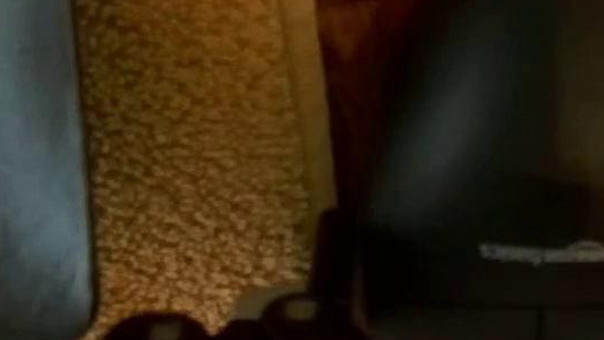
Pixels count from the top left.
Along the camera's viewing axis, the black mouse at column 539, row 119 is 5.2 in out.
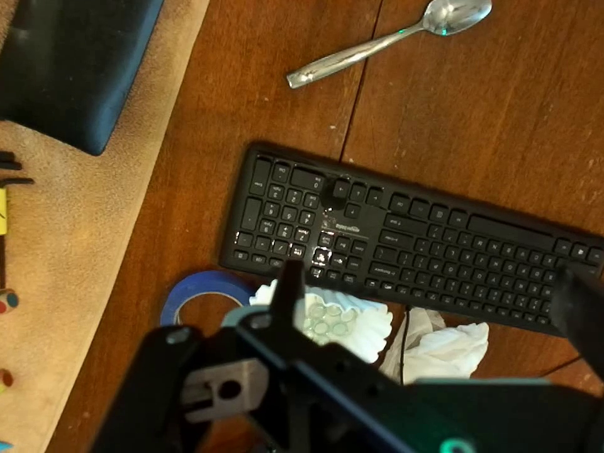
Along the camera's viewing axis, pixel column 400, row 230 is 19.8 in out.
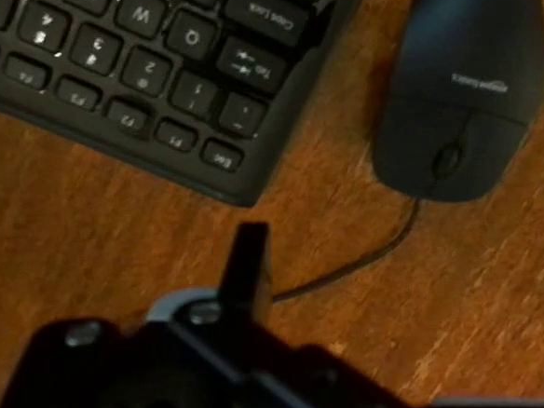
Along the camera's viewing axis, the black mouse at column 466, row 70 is 9.5 in out.
